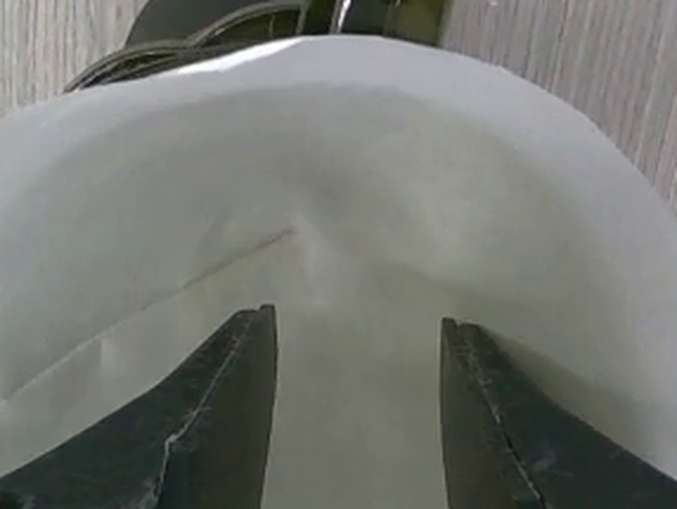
Work out whether pixel (173, 491) or pixel (41, 39) is the more distant one.
pixel (41, 39)
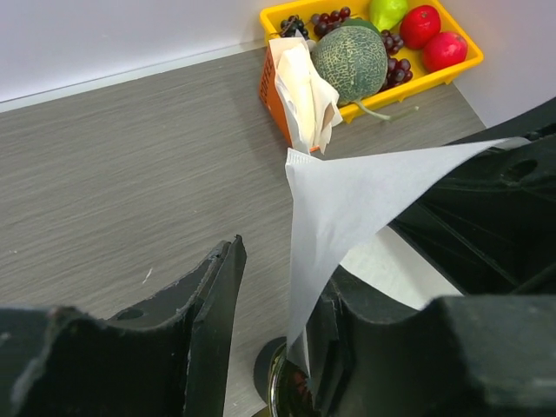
Work out whether pixel (318, 233) or pixel (104, 27) is the more distant one.
pixel (104, 27)
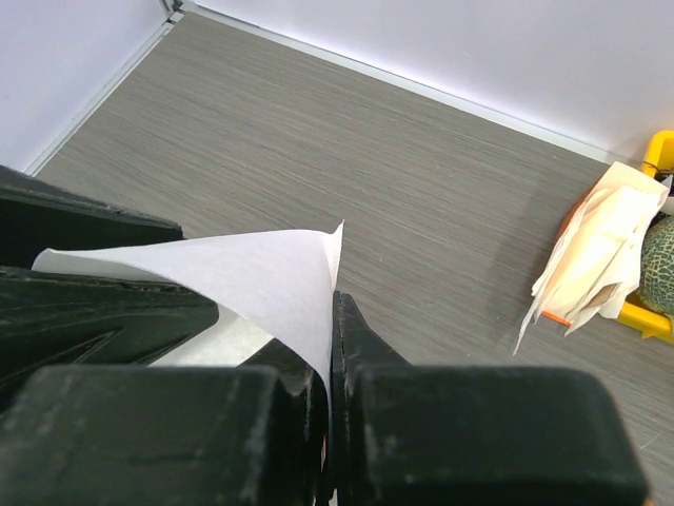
Work out whether pixel (653, 302) or pixel (21, 290) is the more distant one.
pixel (653, 302)
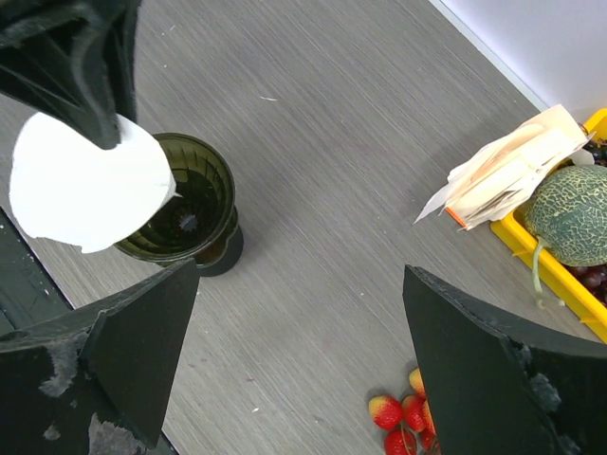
Work out whether pixel (338, 81) or pixel (460, 368) is the more distant one.
pixel (338, 81)
